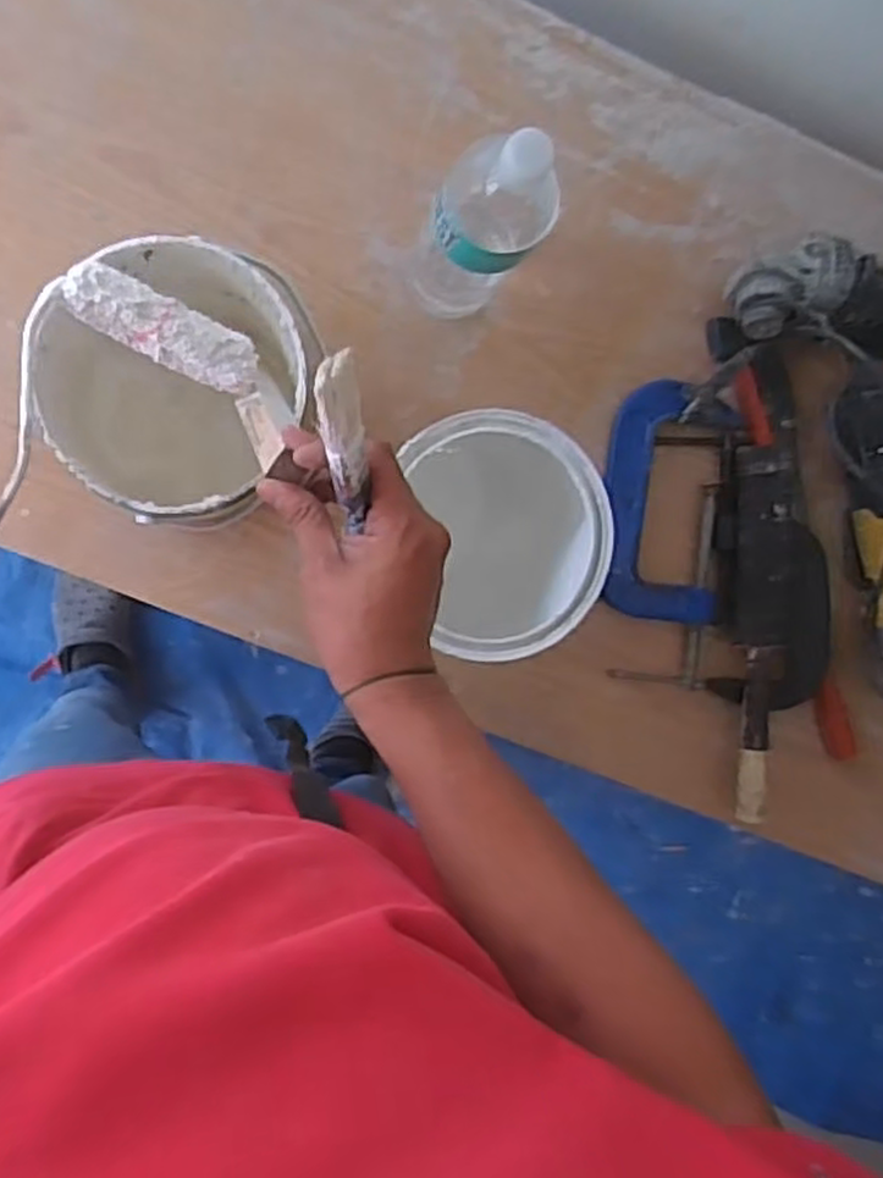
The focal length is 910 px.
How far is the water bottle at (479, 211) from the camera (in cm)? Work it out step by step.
Edges: (553, 142), (418, 296)
True size ~ 14.9 cm
Size in pixels = sqrt((553 - 418)**2 + (296 - 142)**2) = 205 px
Depth = focal length * true size / size in pixels = 910 * 14.9 / 205 = 66.1 cm
